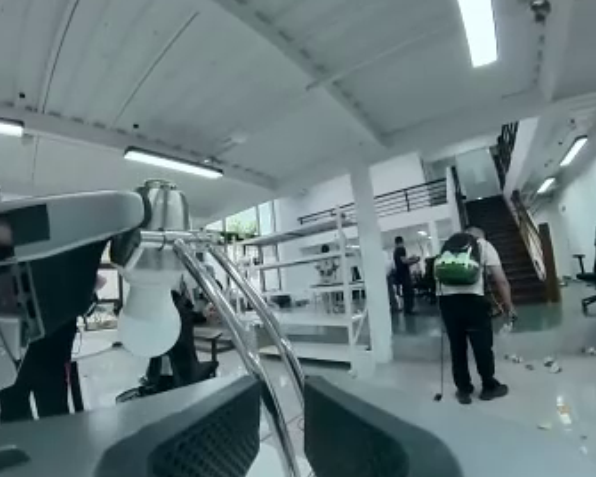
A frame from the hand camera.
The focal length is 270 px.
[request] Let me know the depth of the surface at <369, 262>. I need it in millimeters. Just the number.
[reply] 3416
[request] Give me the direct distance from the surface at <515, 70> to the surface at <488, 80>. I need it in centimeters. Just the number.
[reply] 30.8
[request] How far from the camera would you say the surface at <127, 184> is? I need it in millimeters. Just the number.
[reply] 3871
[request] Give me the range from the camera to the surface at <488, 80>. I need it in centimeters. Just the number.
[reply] 231.9
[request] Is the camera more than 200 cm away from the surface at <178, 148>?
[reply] yes
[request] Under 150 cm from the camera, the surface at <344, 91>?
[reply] no
